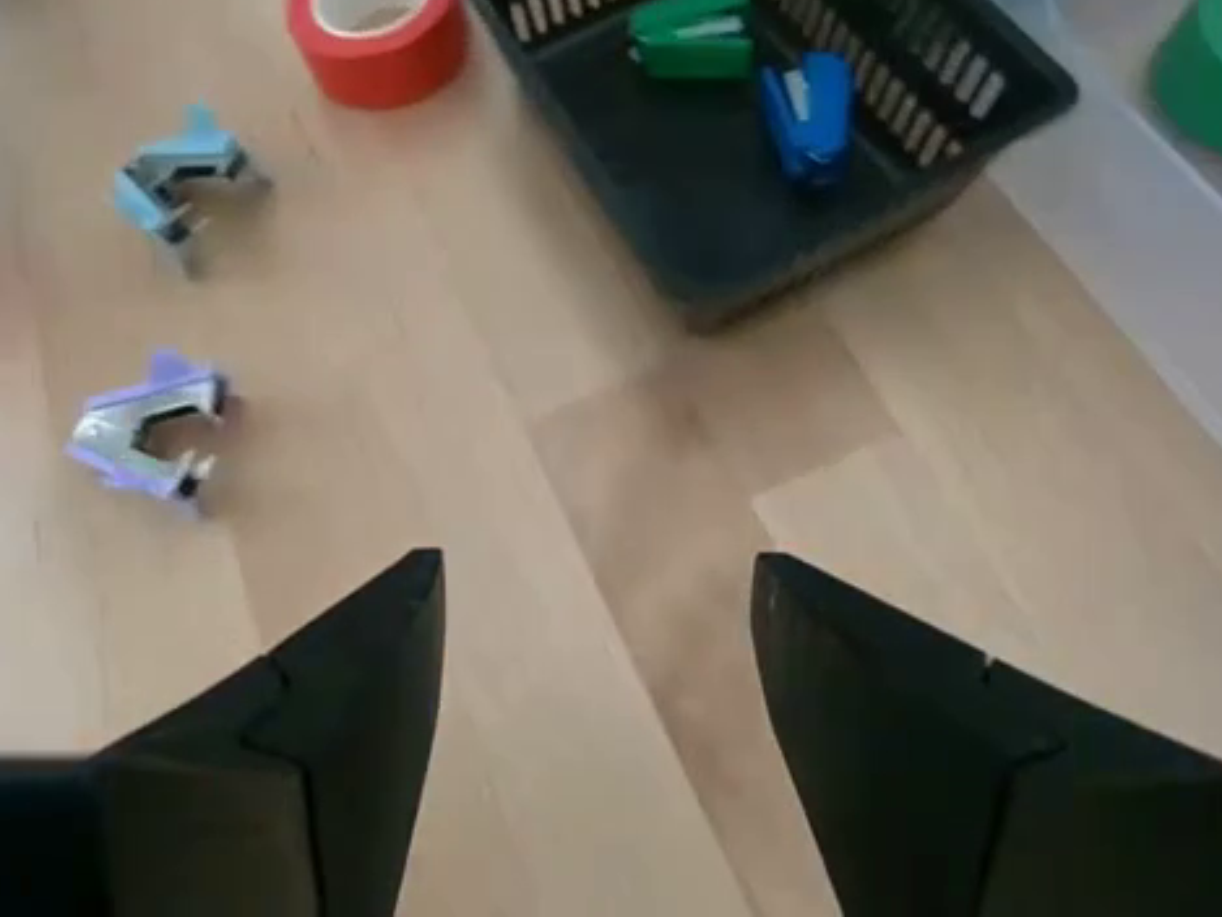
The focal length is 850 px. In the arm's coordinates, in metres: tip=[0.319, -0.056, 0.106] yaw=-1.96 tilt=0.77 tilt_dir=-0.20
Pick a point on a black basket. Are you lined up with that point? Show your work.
Black basket: at (741, 175)
Where the gripper would land, going straight down: (650, 693)
Offset right in the image ≈ 0.037 m
Offset up in the image ≈ 0.159 m
Image right, in the arm's axes = (cos(yaw), sin(yaw)) = (cos(-1.96), sin(-1.96)) = (-0.379, -0.925)
Image up, in the arm's axes = (-sin(yaw), cos(yaw)) = (0.925, -0.379)
Move = offset right × image right + offset up × image up = 0.037 × (-0.379, -0.925) + 0.159 × (0.925, -0.379) = (0.133, -0.094) m
New position = tip + move = (0.319, -0.056) + (0.133, -0.094) = (0.452, -0.150) m
Distance to move = √(0.133² + (-0.094)²) = 0.163 m
Lined up (within 0.02 m)? 0.163 ≥ 0.02, so no
